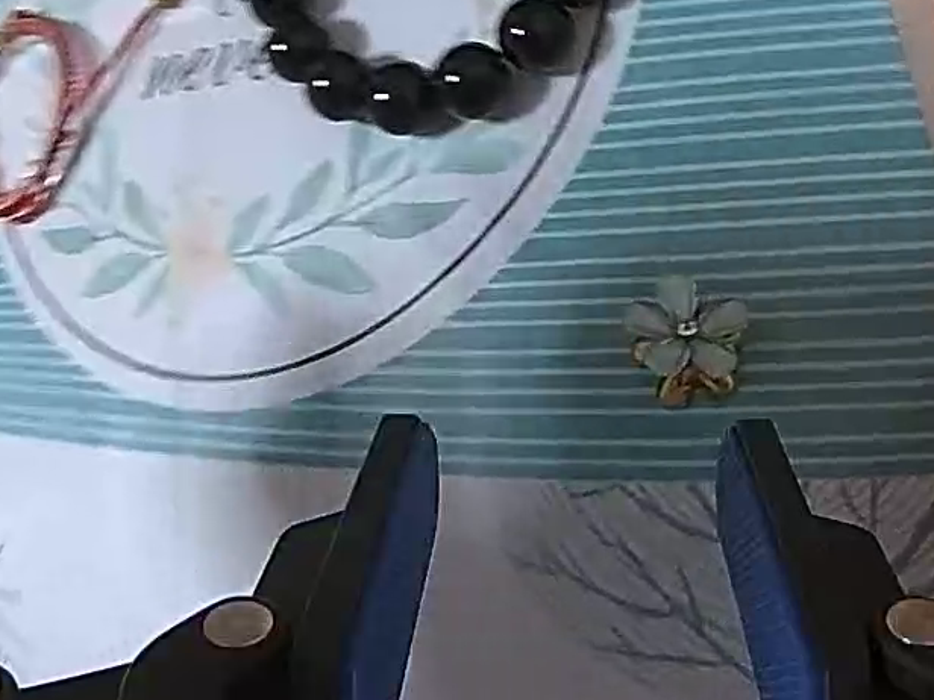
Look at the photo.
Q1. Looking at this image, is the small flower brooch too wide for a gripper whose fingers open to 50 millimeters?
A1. no

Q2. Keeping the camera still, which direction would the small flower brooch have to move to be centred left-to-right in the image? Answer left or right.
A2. left

